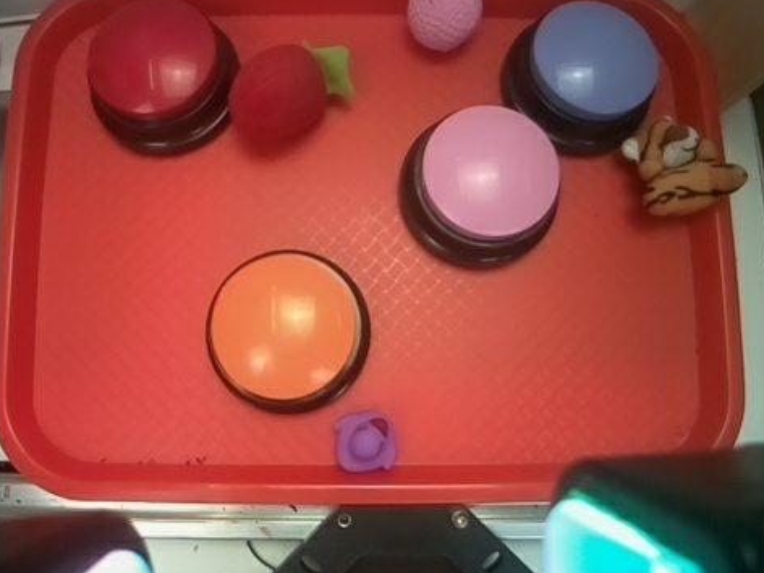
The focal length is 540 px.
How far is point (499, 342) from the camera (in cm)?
29.6
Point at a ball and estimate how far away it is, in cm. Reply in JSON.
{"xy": [444, 12], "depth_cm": 27.9}
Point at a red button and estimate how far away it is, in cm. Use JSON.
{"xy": [154, 67], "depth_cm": 27.5}
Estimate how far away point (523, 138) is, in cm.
26.8
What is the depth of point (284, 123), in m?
0.28
